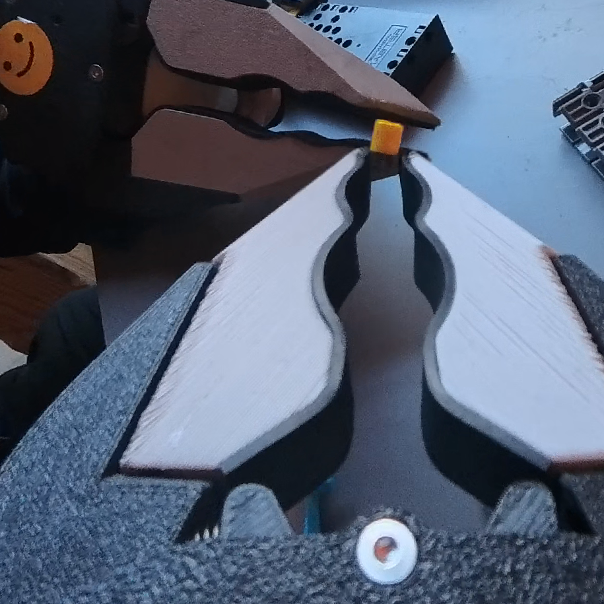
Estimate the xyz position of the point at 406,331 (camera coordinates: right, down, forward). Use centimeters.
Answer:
(4.2, 1.0, 20.5)

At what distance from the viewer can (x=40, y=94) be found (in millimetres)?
193

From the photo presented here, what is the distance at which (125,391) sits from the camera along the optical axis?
0.263ft

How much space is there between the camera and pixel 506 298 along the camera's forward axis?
8.4 centimetres

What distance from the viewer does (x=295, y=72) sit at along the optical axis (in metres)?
0.158

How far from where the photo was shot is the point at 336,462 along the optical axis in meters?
0.079

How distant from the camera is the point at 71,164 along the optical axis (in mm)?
197

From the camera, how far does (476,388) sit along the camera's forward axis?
0.073m

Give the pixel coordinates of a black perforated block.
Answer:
[374,44]

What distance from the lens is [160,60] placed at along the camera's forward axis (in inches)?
7.56

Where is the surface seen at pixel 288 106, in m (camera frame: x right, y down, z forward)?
(-0.006, -0.116, 0.301)
